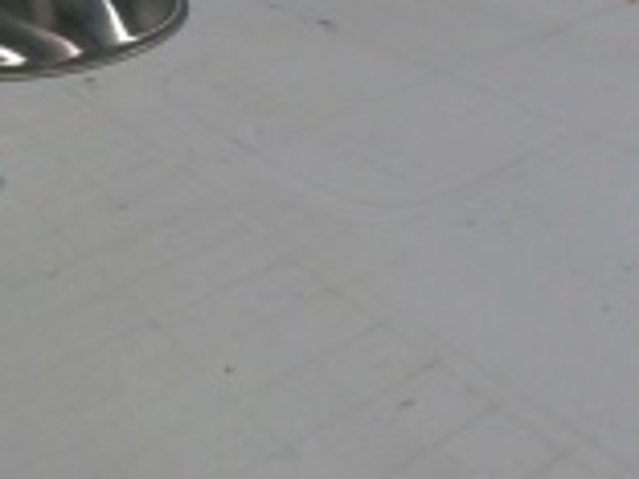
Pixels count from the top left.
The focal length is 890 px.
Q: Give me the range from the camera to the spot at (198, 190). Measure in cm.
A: Around 30 centimetres.
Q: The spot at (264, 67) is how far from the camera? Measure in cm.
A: Estimated at 39 centimetres.
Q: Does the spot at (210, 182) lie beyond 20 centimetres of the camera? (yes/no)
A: Yes
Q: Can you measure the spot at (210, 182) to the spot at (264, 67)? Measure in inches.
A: About 4 inches, straight-line.
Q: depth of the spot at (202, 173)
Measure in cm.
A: Looks like 31 centimetres.
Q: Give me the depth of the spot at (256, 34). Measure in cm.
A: About 42 centimetres from the camera.
